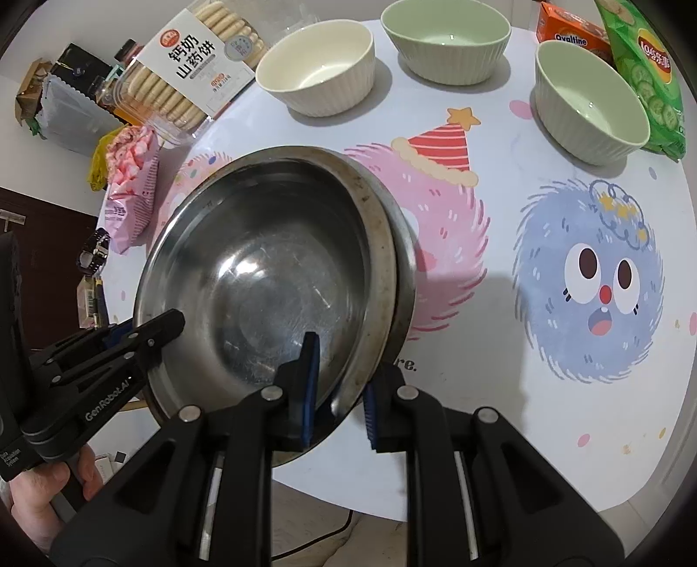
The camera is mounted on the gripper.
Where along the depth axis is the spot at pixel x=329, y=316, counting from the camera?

Roughly 0.157 m.

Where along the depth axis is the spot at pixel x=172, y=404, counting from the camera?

Roughly 0.134 m.

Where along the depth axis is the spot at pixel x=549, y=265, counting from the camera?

Roughly 0.149 m.

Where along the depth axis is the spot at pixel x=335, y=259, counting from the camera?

Roughly 0.159 m.

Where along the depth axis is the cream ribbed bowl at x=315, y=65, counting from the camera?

Roughly 0.233 m.

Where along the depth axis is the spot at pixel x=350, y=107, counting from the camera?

Roughly 0.214 m.

